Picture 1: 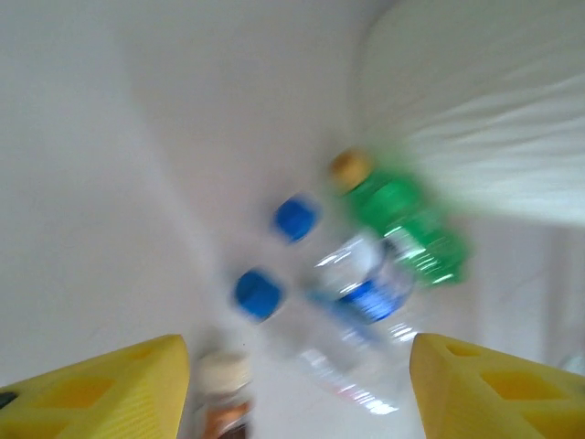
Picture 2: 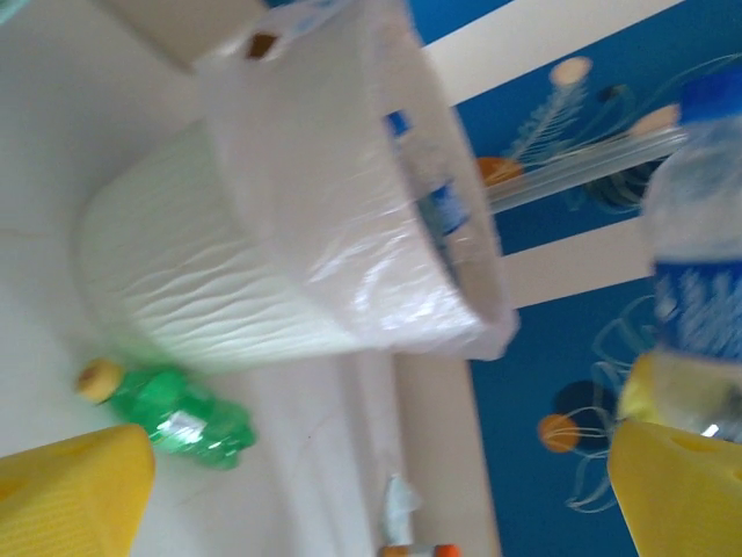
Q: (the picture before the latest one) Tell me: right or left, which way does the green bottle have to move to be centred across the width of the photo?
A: left
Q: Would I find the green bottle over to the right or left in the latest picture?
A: left
